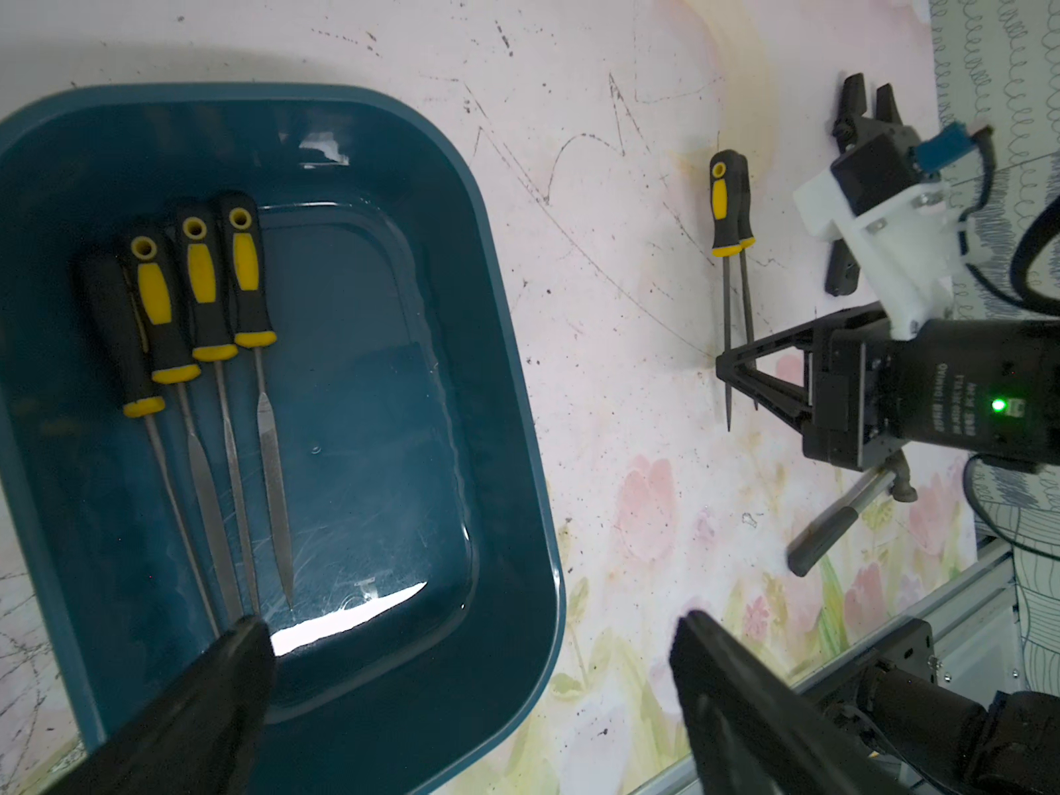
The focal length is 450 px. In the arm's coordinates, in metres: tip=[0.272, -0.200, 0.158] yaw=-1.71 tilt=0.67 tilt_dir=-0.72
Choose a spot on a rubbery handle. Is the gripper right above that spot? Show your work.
Rubbery handle: at (245, 276)
Where the gripper would land: (362, 517)
Offset right in the image ~ -0.054 m
Offset up in the image ~ 0.104 m
Image right, in the arm's axes = (cos(yaw), sin(yaw)) = (cos(-1.71), sin(-1.71)) = (-0.139, -0.990)
Image up, in the arm's axes = (-sin(yaw), cos(yaw)) = (0.990, -0.139)
Move = offset right * image right + offset up * image up = -0.054 * (-0.139, -0.990) + 0.104 * (0.990, -0.139) = (0.110, 0.039) m
New position = tip + move = (0.272, -0.200) + (0.110, 0.039) = (0.382, -0.161) m
Length of the move = sqrt(0.110**2 + 0.039**2) = 0.117 m
Lined up (within 0.02 m)? 0.117 >= 0.02, so no
